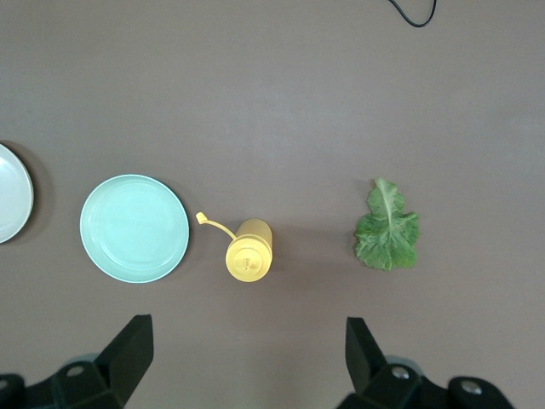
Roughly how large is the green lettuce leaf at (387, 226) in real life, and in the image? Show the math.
Physical size ≈ 15.8 cm
Edge pixels: (382, 269), (393, 183)
Size in pixels = √((393 - 382)² + (269 - 183)²) = 87 px
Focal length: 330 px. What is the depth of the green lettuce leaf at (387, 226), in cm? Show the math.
Depth = focal length × physical size / size in pixels = 330 × 15.8 / 87 = 59.9 cm
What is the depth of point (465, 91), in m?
0.57
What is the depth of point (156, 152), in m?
0.59
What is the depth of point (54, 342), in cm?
64.6
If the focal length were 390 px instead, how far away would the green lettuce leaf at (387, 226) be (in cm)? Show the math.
Depth = focal length × physical size / size in pixels = 390 × 15.8 / 87 = 70.8 cm
